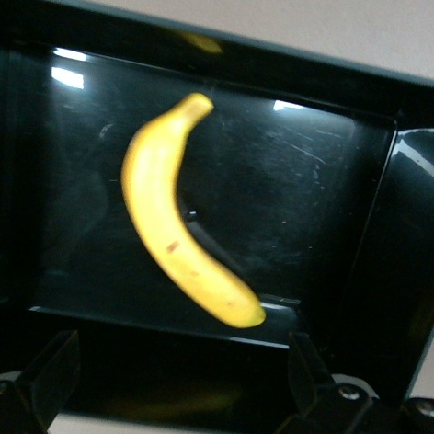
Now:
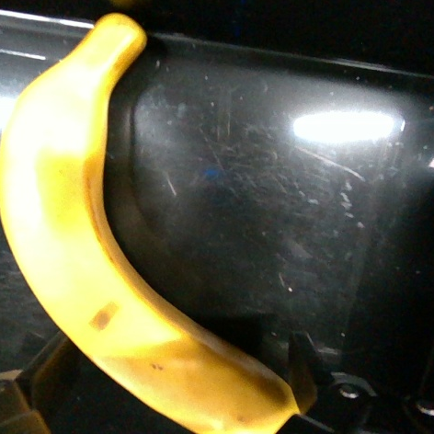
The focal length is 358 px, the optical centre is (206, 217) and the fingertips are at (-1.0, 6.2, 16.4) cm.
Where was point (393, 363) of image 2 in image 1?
[335, 263]
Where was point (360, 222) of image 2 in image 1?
[323, 186]
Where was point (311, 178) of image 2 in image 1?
[297, 162]
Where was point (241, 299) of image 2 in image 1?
[256, 227]
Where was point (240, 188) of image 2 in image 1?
[260, 166]
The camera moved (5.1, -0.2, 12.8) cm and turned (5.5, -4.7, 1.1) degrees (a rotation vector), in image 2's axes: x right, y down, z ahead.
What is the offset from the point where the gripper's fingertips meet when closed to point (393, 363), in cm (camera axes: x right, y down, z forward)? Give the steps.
In image 1: (335, 263)
Lens distortion: small
Corrected for the turn = (335, 263) rotated by (-5.5, 4.7, -1.1) degrees = (373, 298)
Shift in y = 298 - 363 = -65 px
Pixels from centre = 298 - 217 = 81 px
Depth = (focal length * move down - pixels from centre * move ahead) / shift = (358 * (-0.2) - 81 * 12.8) / (-65) = (-71.6 - 1036.8) / (-65) = -1108.4 / (-65) = 17.1 cm
Right of the camera = (x - centre x) * depth / focal length = (393 - 206) * 17.1 / 358 = 8.9 cm
Down from the camera = (y - centre y) * depth / focal length = (363 - 217) * 17.1 / 358 = 7.0 cm
From the fingertips = (right, down, depth) - fingertips = (8.9, 7.0, 17.1) - (-1.0, 6.2, 16.4) = (9.9, 0.8, 0.7) cm
Between the fingers? no
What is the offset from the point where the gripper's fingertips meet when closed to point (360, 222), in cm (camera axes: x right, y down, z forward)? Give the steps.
In image 1: (323, 186)
Lens distortion: small
Corrected for the turn = (323, 186) rotated by (-5.5, 4.7, -1.1) degrees = (356, 217)
Shift in y = 217 - 222 = -5 px, too small to triangulate
Depth by eye: about 15.5 cm
Right of the camera = (x - centre x) * depth / focal length = (360 - 206) * 15.5 / 358 = 6.7 cm
Down from the camera = (y - centre y) * depth / focal length = (222 - 217) * 15.5 / 358 = 0.2 cm
From the fingertips = (right, down, depth) - fingertips = (6.7, 0.2, 15.5) - (-1.0, 6.2, 16.4) = (7.7, -6.0, -0.9) cm
Between the fingers? no
